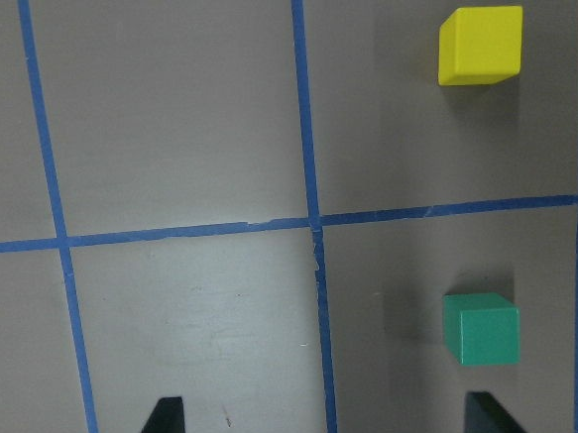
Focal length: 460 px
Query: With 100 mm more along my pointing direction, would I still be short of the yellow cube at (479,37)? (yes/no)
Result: Yes
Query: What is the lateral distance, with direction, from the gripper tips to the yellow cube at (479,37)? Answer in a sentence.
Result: To line the gripper up with the yellow cube at (479,37), it needs to move 134 mm right.
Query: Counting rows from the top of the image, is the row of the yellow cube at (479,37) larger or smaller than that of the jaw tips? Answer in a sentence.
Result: The row number is smaller for the yellow cube at (479,37).
